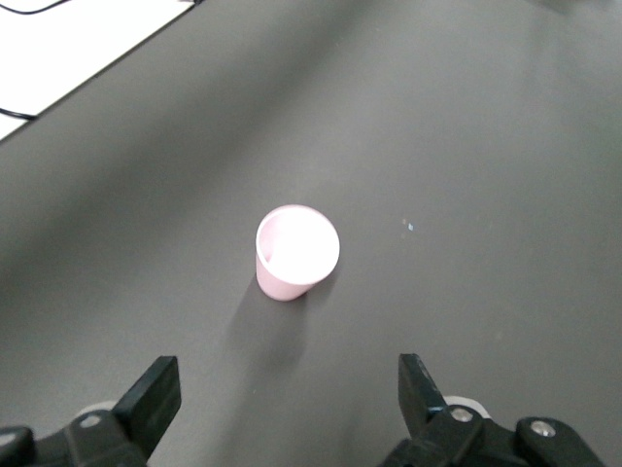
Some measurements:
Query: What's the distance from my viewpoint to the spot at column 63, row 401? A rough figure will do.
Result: Roughly 31 cm.
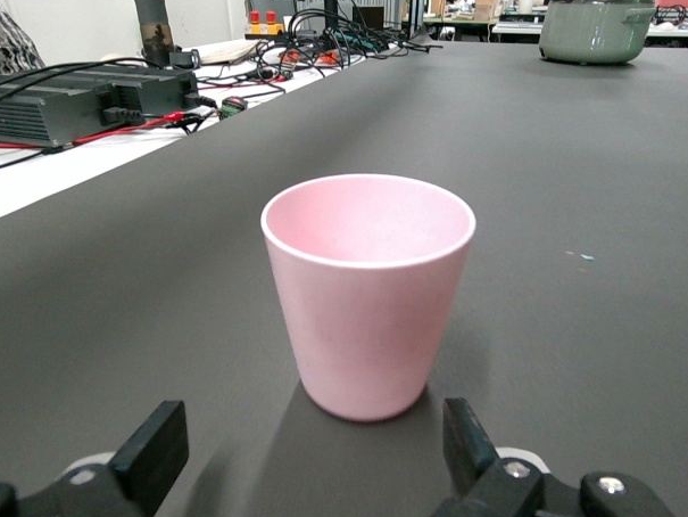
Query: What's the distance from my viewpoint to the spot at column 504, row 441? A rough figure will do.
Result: Roughly 17 cm.
